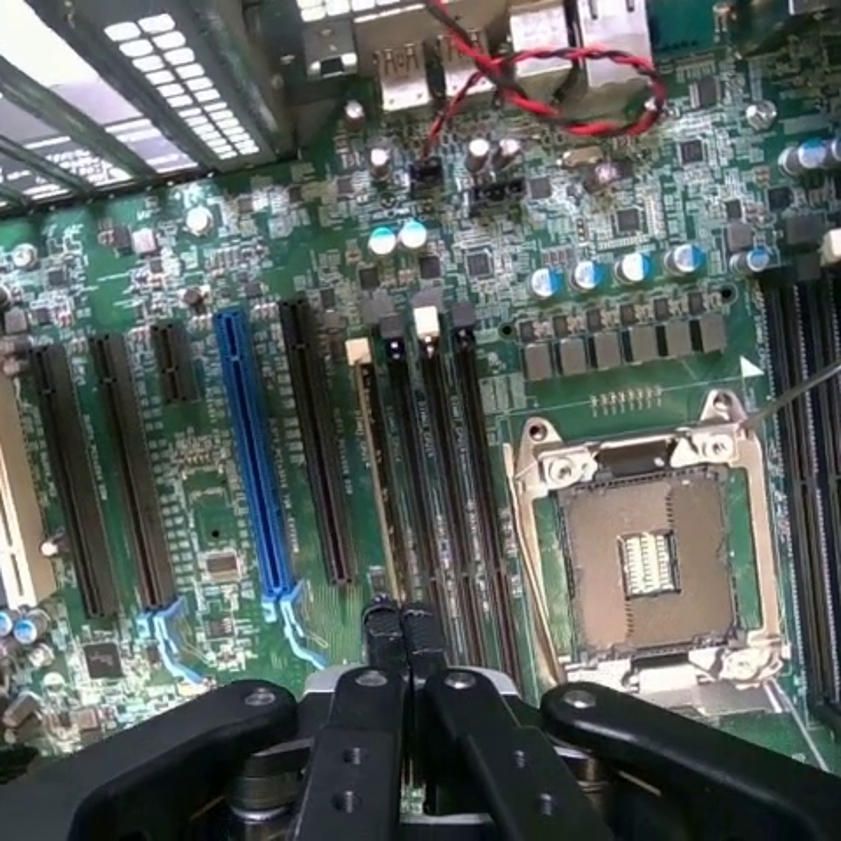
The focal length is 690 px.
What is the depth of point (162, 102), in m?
0.153
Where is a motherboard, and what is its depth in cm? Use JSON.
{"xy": [221, 318], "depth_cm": 21.0}
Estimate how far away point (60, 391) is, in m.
0.217
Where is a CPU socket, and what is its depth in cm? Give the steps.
Pixel: (649, 559)
Opposite edges: (526, 577), (771, 545)
Apparent size = √((771 − 526)² + (577 − 545)²) = 247 px
Actual size ≈ 7.6 cm
Distance = focal length × actual size ÷ apparent size = 690 × 7.6 ÷ 247 = 21.2 cm
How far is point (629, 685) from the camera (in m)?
0.216
